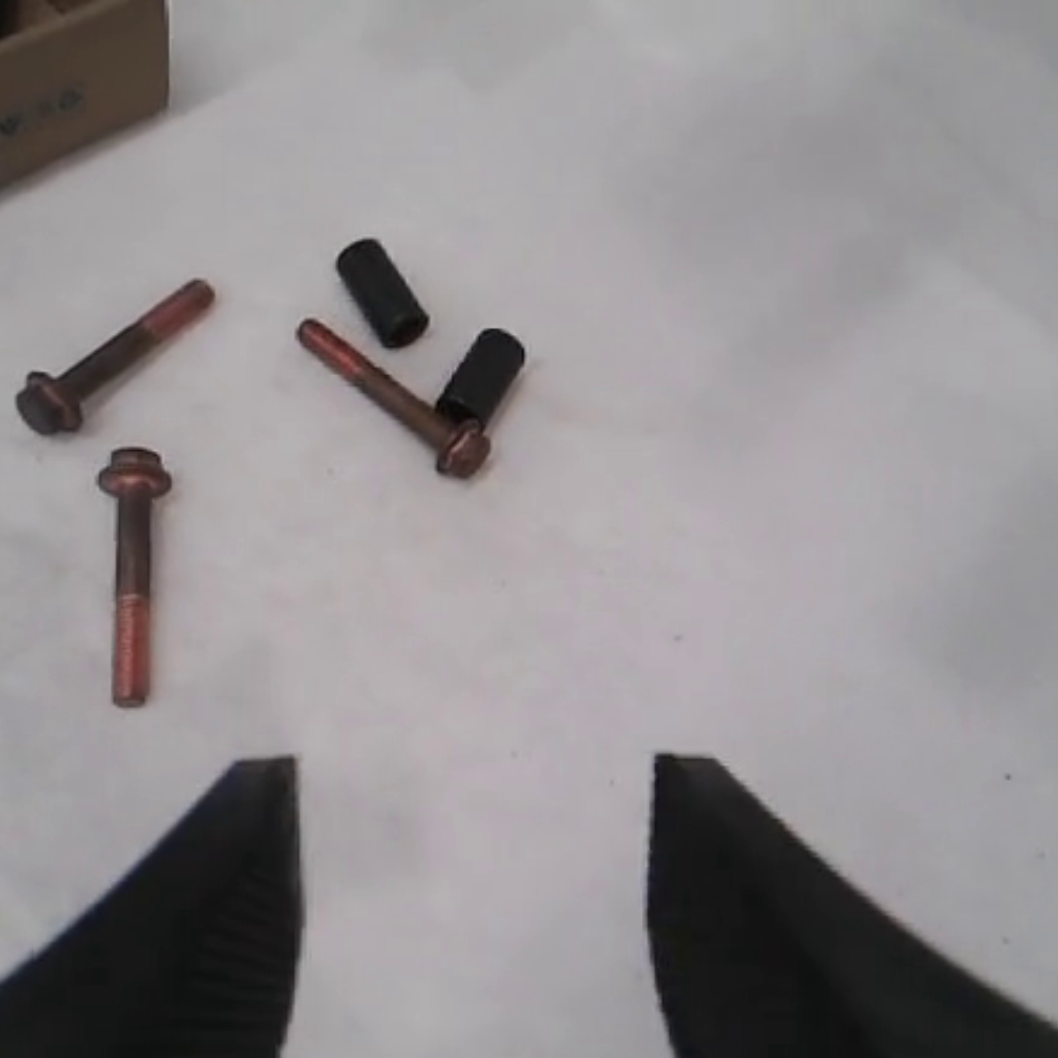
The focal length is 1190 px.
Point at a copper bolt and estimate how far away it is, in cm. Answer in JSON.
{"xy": [134, 477], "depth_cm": 34.3}
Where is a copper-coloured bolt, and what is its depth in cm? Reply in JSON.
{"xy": [49, 399], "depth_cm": 34.7}
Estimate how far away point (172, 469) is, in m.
0.361
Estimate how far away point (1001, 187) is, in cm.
49.6
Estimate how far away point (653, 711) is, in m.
0.353
